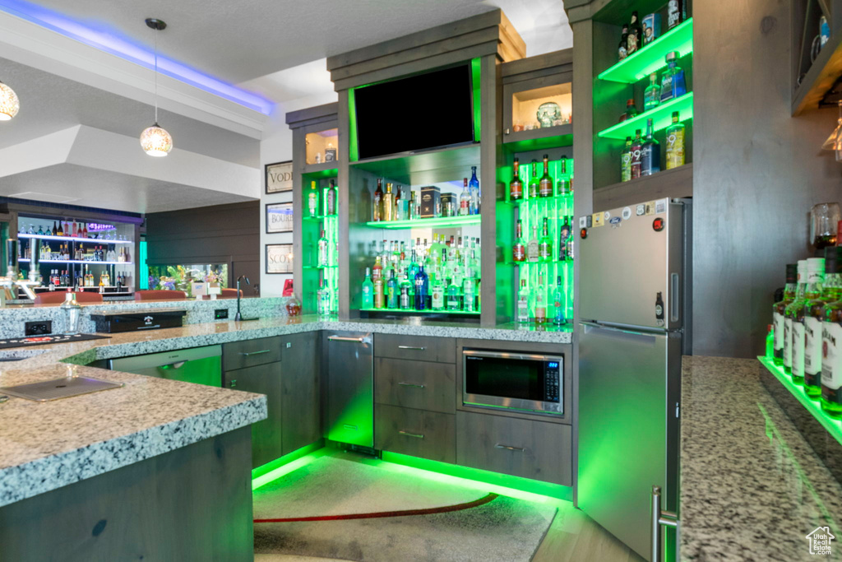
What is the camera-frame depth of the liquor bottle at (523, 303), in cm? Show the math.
Edge pixels: (523, 279), (523, 323)
Physical span across the view ≈ 27.4 cm
Apparent span = 323 - 279 = 44 px
Focal length ≈ 480 px
Depth = focal length * physical span / apparent span = 480 * 27.4 / 44 = 298.9 cm
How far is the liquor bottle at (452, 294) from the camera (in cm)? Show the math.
Edge pixels: (452, 278), (452, 311)
Physical span across the view ≈ 22.3 cm
Apparent span = 311 - 278 = 33 px
Depth = focal length * physical span / apparent span = 480 * 22.3 / 33 = 324.4 cm
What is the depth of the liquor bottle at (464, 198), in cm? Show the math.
Edge pixels: (465, 177), (463, 215)
Physical span across the view ≈ 25.6 cm
Apparent span = sqrt((465 - 463)^2 + (215 - 177)^2) = 38 px
Depth = focal length * physical span / apparent span = 480 * 25.6 / 38 = 323.4 cm
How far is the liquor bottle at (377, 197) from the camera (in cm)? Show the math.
Edge pixels: (378, 178), (377, 221)
Physical span across the view ≈ 32.3 cm
Apparent span = sqrt((378 - 377)^2 + (221 - 178)^2) = 43 px
Depth = focal length * physical span / apparent span = 480 * 32.3 / 43 = 360.6 cm
